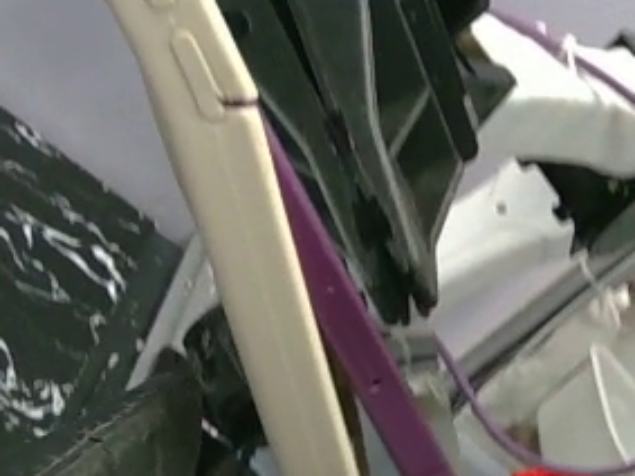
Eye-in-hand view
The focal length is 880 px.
measured depth of point (357, 277):
18.4 centimetres
point (173, 243) depth estimate:
84.1 centimetres
point (1, 5) depth (from camera):
77.7 centimetres
point (530, 335) observed depth:
86.1 centimetres
point (113, 126) z distance from camera:
82.3 centimetres
depth to point (191, 263):
82.8 centimetres
